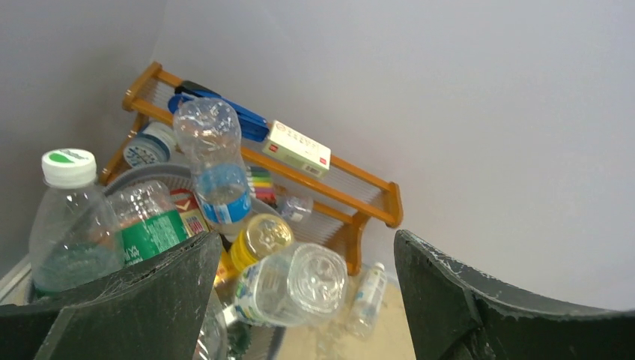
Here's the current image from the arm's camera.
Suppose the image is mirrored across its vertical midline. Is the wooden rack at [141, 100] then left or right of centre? right
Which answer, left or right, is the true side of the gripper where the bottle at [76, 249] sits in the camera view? left
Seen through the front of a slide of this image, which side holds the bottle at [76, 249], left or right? left
